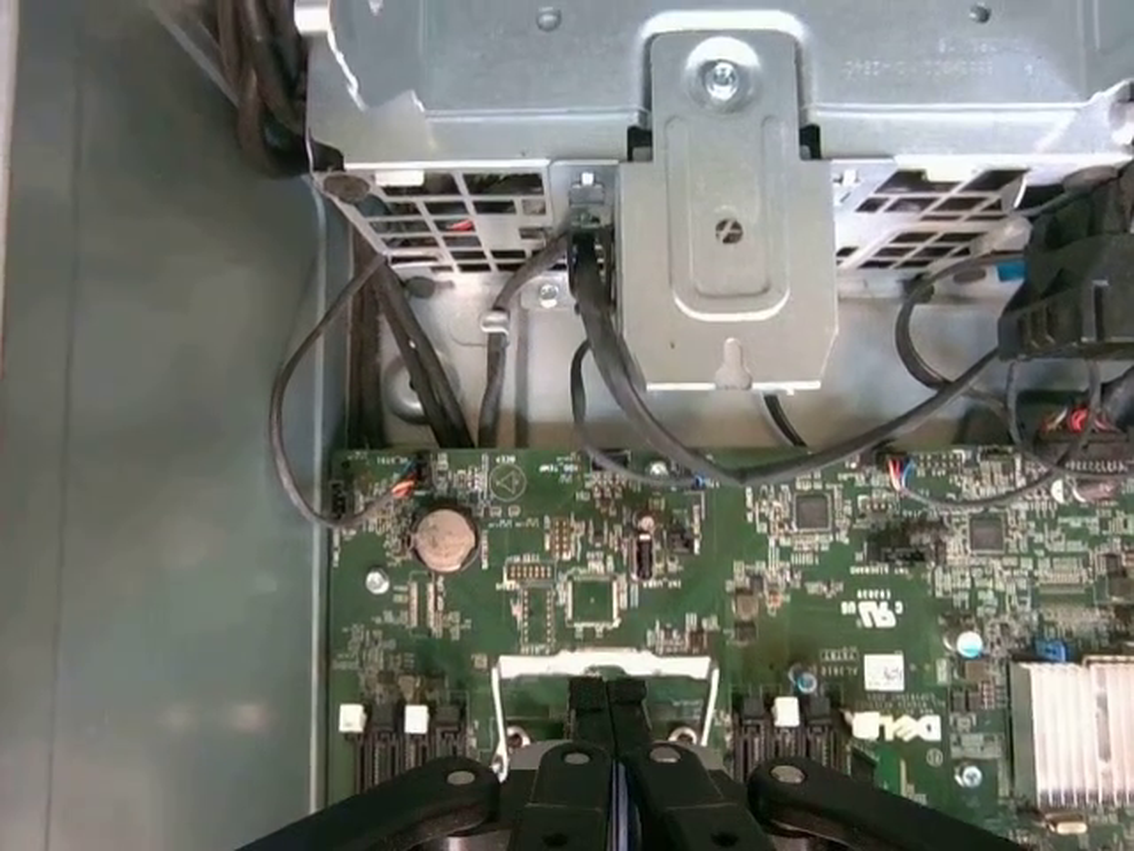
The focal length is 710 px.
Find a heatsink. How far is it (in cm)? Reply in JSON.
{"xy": [1072, 727], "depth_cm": 21.9}
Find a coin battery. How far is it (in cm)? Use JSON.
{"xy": [445, 534], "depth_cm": 23.1}
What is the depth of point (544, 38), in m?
0.162
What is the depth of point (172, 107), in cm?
15.0
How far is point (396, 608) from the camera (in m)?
0.236
